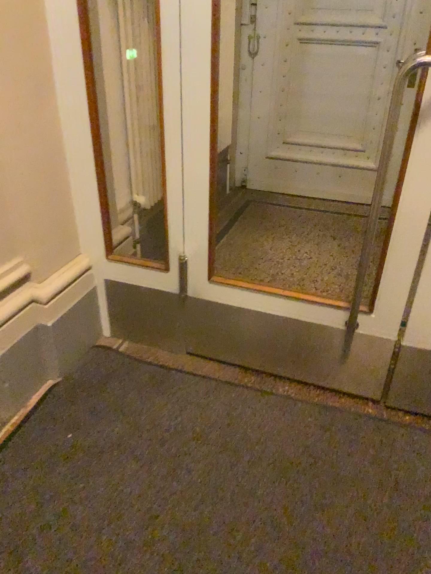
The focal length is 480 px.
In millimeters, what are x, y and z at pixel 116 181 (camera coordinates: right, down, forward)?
(-498, -505, 2432)

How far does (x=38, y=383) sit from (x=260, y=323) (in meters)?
0.93

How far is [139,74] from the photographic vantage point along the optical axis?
2.28 m

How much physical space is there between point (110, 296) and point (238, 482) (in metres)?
0.97

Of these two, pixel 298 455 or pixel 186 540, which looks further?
pixel 298 455

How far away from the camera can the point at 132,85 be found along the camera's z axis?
2.28 meters

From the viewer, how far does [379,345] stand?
68.7 inches

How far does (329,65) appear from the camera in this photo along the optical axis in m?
3.44

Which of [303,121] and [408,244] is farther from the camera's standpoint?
[303,121]

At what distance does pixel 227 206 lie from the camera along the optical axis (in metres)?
3.77

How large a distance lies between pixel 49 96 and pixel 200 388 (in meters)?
1.23

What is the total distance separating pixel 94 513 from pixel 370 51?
3.27 meters

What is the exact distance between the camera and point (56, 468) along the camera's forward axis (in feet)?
5.25

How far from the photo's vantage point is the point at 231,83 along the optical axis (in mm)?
3676

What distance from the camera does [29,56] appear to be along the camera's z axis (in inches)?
61.2

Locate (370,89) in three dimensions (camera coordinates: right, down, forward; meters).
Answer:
(1.11, -1.37, 3.41)

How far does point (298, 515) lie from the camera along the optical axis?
148 centimetres

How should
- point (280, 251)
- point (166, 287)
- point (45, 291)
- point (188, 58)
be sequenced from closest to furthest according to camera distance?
point (188, 58) < point (45, 291) < point (166, 287) < point (280, 251)

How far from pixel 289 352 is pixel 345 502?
0.58 meters

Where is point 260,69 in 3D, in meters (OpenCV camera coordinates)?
(0.35, -1.60, 3.61)

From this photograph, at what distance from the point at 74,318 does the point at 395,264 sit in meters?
1.28

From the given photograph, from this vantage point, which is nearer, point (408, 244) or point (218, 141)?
point (408, 244)

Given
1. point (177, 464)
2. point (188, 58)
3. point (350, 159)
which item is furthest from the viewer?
point (350, 159)
